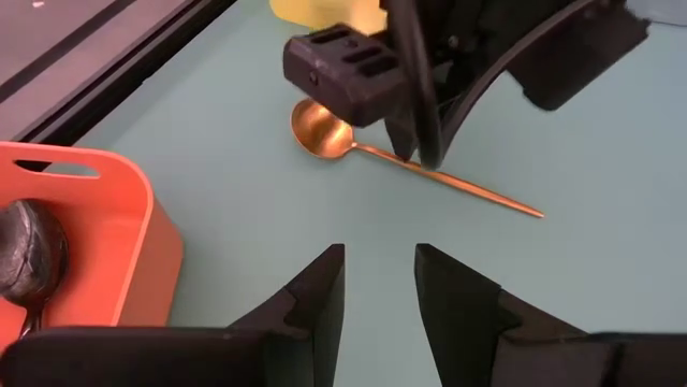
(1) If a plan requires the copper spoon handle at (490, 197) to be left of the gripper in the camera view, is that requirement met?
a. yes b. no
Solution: b
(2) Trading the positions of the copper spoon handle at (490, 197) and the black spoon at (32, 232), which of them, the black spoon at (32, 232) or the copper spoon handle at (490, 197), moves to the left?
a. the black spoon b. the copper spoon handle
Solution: b
